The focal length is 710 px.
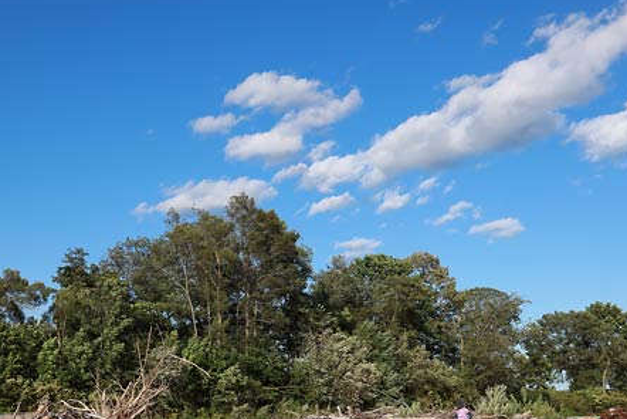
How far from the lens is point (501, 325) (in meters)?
49.9

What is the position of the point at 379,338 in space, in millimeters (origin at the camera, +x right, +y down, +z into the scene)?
(3613, 7148, 39468)

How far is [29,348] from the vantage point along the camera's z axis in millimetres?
23670

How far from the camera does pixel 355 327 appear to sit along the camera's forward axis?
1740 inches

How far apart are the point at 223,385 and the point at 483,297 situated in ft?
93.9

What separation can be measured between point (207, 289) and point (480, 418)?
21.1 meters

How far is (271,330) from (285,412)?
1510 cm

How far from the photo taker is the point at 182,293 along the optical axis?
39.8 meters

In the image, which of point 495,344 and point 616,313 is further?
point 616,313

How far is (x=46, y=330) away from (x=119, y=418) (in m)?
15.8

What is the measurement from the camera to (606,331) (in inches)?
2169

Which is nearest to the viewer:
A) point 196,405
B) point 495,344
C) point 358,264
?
point 196,405

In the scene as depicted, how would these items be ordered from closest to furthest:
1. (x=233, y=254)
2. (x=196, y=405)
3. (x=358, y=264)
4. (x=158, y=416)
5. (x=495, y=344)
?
(x=158, y=416), (x=196, y=405), (x=233, y=254), (x=495, y=344), (x=358, y=264)

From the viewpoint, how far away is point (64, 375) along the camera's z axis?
944 inches

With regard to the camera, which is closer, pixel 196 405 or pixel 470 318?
pixel 196 405

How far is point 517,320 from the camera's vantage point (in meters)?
50.7

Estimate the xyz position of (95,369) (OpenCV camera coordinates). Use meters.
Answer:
(-7.99, 5.90, 25.59)

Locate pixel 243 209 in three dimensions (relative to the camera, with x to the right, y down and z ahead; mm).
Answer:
(-4102, 27, 41297)

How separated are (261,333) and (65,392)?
17556mm

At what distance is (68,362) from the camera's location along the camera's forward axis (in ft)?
80.4

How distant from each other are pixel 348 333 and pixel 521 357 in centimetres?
1208

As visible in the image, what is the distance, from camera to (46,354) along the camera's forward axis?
938 inches

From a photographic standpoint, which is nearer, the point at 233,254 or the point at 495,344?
the point at 233,254
